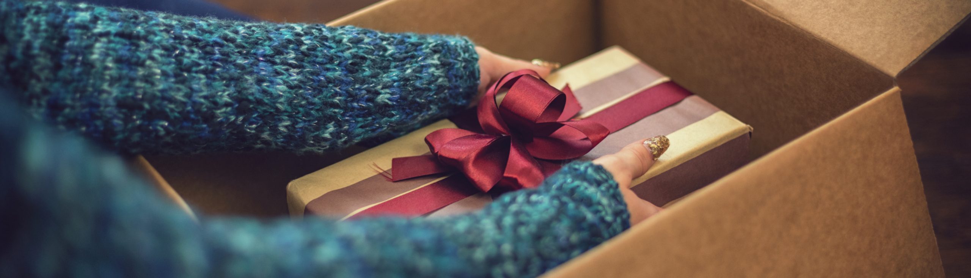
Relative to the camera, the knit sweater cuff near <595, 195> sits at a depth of 78 centimeters.
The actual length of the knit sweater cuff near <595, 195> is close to 9 centimeters.
